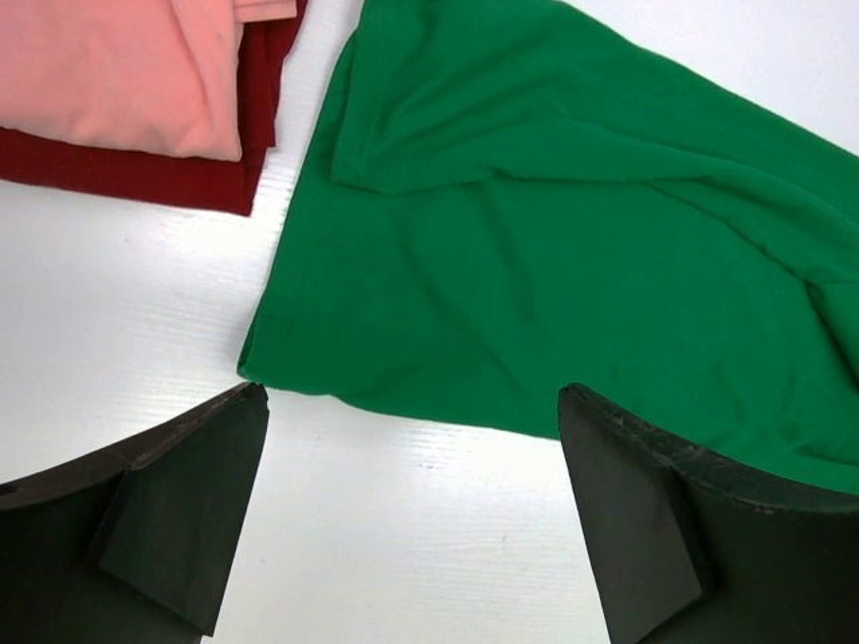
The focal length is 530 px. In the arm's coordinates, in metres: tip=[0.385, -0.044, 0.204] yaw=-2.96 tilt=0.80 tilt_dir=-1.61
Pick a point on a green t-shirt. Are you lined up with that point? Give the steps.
Green t-shirt: pixel (534, 208)
Where the gripper would land, going straight down: (358, 323)
Offset right in the picture ≈ 0.116 m
Offset up in the picture ≈ 0.072 m
Picture right, in the arm's axes = (cos(yaw), sin(yaw)) = (cos(-2.96), sin(-2.96)) = (-0.984, -0.181)
Picture up, in the arm's axes = (-sin(yaw), cos(yaw)) = (0.181, -0.984)
Move = offset right × picture right + offset up × picture up = 0.116 × (-0.984, -0.181) + 0.072 × (0.181, -0.984) = (-0.101, -0.092) m
Goal = tip + move = (0.385, -0.044) + (-0.101, -0.092) = (0.284, -0.136) m
Distance to move = √((-0.101)² + (-0.092)²) = 0.137 m
Lined up (within 0.02 m)? 0.137 ≥ 0.02, so no
